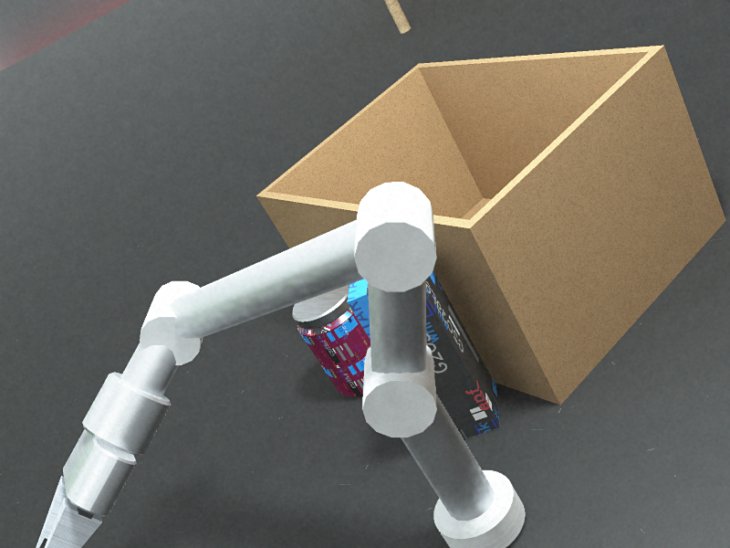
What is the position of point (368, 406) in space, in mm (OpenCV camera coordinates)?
(2, 103, 717)

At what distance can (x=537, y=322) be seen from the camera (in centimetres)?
87.0

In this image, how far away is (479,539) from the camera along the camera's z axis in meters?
0.78

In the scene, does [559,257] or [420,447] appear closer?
[420,447]

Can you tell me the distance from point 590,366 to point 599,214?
0.503 ft

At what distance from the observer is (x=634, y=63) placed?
945 millimetres

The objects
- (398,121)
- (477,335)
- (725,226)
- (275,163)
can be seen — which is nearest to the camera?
(477,335)

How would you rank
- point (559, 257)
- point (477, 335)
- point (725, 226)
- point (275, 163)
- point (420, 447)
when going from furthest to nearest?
point (275, 163) → point (725, 226) → point (477, 335) → point (559, 257) → point (420, 447)

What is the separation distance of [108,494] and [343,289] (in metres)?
0.35

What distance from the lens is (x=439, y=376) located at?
889 millimetres

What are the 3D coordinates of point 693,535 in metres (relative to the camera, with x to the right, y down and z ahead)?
(0.255, 0.203, 0.714)

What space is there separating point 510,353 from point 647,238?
0.19 metres

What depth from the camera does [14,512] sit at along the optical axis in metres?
1.25

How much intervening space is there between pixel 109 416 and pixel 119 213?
4.458 feet

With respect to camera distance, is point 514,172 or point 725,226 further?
point 514,172

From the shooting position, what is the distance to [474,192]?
51.83 inches

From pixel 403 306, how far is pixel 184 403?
2.199 ft

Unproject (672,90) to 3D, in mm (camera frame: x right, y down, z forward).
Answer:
(313, -186, 934)

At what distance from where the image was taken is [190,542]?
101.3cm

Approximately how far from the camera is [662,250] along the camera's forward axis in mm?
960

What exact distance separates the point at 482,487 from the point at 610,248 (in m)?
0.28

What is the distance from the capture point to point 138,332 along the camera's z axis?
60.60 inches
